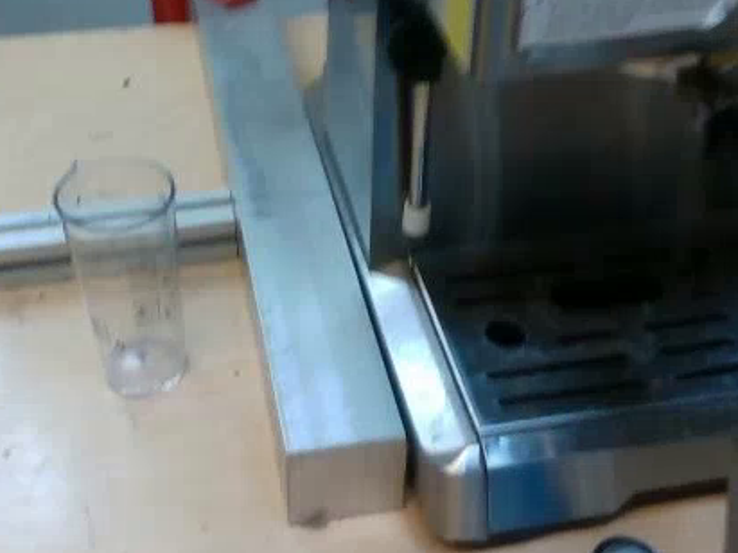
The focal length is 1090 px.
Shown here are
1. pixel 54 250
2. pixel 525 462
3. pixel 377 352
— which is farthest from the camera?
pixel 54 250

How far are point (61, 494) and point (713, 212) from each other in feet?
1.121

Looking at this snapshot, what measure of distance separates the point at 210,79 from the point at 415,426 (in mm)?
312

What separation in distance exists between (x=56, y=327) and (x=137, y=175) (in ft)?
0.391

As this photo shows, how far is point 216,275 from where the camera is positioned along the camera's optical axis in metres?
0.598

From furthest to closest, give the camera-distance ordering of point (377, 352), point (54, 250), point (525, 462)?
point (54, 250) > point (377, 352) > point (525, 462)

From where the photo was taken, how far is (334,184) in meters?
0.578

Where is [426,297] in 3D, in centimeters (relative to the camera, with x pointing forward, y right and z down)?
(50.5, 2.7, 1.0)

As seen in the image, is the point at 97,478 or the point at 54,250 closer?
the point at 97,478

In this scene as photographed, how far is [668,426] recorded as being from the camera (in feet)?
1.494

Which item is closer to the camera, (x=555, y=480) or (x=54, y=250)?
(x=555, y=480)

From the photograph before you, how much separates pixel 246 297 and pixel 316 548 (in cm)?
14.9

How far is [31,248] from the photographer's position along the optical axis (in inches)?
22.67

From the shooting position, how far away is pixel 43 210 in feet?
1.969

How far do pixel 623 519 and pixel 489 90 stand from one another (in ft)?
0.643

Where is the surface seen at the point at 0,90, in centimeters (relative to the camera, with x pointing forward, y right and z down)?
(73.6, -25.1, -12.7)

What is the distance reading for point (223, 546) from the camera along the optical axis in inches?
18.43

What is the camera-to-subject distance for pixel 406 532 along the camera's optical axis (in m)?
0.475

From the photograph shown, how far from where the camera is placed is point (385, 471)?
46.2cm

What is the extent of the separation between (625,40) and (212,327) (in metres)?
0.298

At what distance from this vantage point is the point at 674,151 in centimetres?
51.6

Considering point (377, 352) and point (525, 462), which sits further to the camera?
point (377, 352)

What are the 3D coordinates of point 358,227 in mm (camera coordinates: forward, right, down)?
(544, -5, -25)
